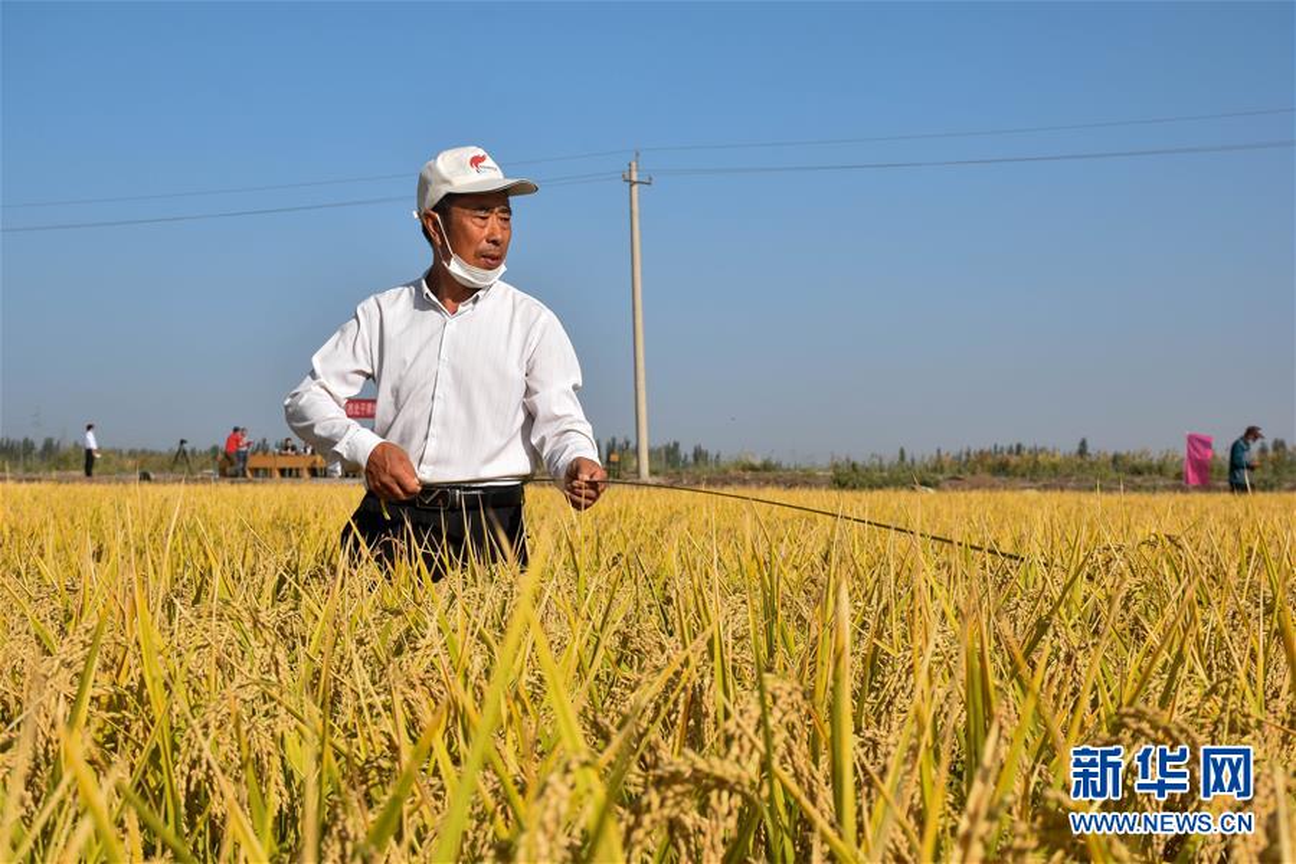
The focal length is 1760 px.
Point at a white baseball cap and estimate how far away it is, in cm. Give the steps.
Pixel: (465, 176)
Edge pixels: (419, 179), (537, 186)
Size in pixels = sqrt((537 - 419)**2 + (186 - 179)**2) = 118 px
Physical size ~ 26.2 cm
Distance from the camera = focal length * physical size / size in pixels = 1760 * 26.2 / 118 = 390.8 cm
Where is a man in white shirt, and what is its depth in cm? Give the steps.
Pixel: (454, 386)
Edge pixels: (442, 573), (468, 147)
Size in pixels = sqrt((468 - 442)**2 + (573 - 147)**2) = 427 px
Physical size ~ 97.0 cm
Distance from the camera = focal length * physical size / size in pixels = 1760 * 97.0 / 427 = 399.8 cm
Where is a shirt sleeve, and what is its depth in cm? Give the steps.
Pixel: (556, 401)
Edge pixels: (546, 316), (560, 484)
Size in pixels = sqrt((560 - 546)**2 + (484 - 316)**2) = 169 px
Physical size ~ 38.9 cm
Distance from the camera = focal length * physical size / size in pixels = 1760 * 38.9 / 169 = 405.1 cm
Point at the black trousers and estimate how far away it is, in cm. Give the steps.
Pixel: (437, 534)
Edge pixels: (342, 533), (526, 536)
Size in pixels = sqrt((526 - 342)**2 + (536 - 533)**2) = 184 px
Physical size ~ 41.3 cm
Distance from the camera = focal length * physical size / size in pixels = 1760 * 41.3 / 184 = 395.0 cm
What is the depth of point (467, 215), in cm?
390.0
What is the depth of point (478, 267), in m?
3.95
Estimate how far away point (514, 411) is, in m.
4.05
